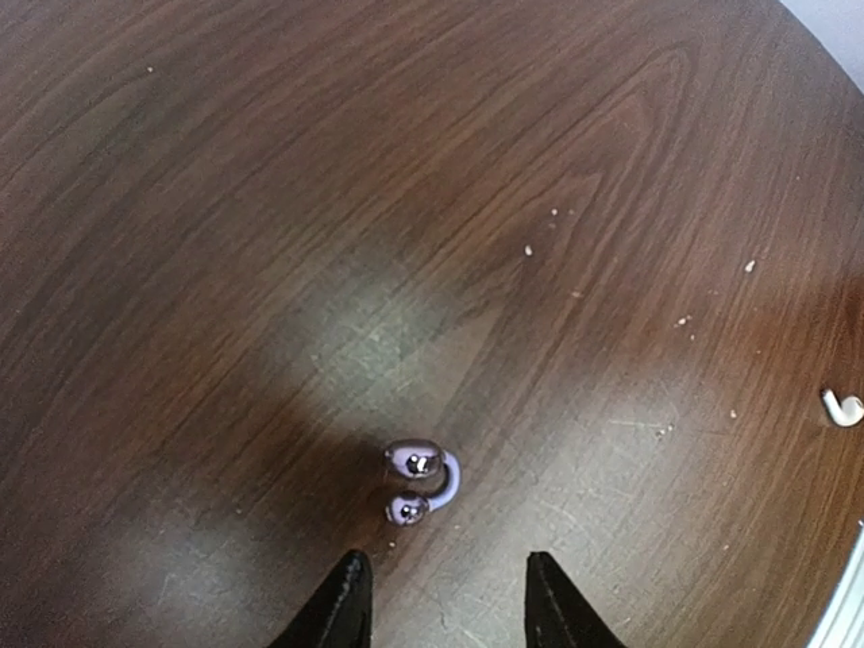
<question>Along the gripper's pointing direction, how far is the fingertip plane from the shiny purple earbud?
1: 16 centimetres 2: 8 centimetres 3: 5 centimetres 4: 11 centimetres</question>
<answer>3: 5 centimetres</answer>
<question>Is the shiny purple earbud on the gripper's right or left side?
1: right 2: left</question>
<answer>2: left</answer>
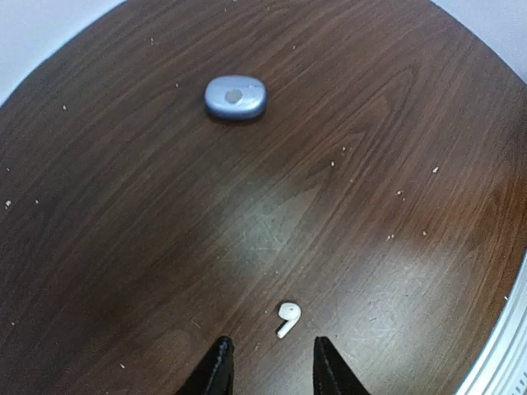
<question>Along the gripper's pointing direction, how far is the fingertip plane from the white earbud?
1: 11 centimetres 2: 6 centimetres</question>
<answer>1: 11 centimetres</answer>
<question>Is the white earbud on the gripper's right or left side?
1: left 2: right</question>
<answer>2: right</answer>
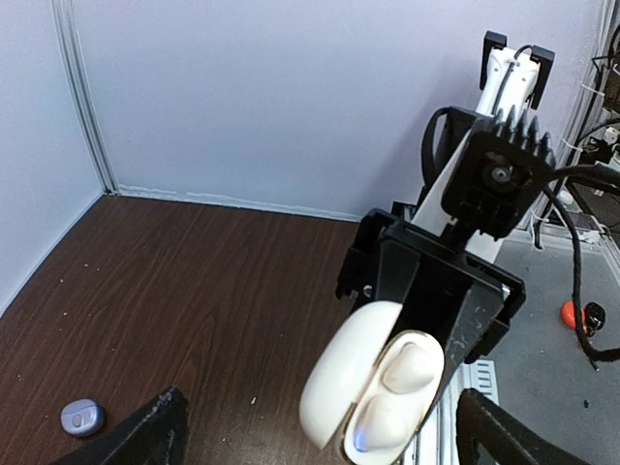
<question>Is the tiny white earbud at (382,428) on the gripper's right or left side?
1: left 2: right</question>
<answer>2: right</answer>
